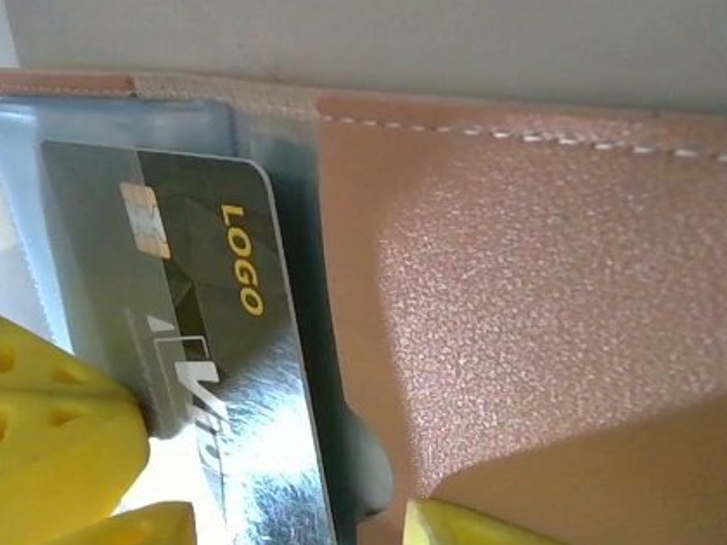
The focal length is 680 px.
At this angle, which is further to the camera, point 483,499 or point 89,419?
point 89,419

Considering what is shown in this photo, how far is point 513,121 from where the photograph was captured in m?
0.063

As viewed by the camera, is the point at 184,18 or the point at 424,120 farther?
the point at 184,18

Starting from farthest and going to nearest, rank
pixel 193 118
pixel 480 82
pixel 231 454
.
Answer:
pixel 231 454 → pixel 193 118 → pixel 480 82

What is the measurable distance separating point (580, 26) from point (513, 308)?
0.027 metres

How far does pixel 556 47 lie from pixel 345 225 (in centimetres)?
3.1

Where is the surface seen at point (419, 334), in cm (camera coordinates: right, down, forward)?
(0.6, 0.7, 8.0)

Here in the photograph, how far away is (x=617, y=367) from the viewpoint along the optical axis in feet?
0.215

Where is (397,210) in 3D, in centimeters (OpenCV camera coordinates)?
(0.4, -0.7, 7.5)

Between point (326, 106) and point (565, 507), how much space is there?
0.168ft

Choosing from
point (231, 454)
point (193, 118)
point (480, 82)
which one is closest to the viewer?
point (480, 82)

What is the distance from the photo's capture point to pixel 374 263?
80 millimetres

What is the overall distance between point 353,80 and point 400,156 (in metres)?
0.011

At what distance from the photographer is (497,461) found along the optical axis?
79 mm

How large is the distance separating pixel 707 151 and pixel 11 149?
4.32 inches

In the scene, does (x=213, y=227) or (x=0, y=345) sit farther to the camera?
(x=0, y=345)

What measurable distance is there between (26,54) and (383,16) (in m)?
0.091

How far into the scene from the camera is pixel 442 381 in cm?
8.1

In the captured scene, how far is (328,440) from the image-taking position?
0.099 metres

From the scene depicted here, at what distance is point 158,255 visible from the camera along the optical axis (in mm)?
99

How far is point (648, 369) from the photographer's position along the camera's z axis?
0.063 m

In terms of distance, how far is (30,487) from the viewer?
0.098m

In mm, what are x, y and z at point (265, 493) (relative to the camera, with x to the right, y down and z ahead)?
(-16, 35, 107)
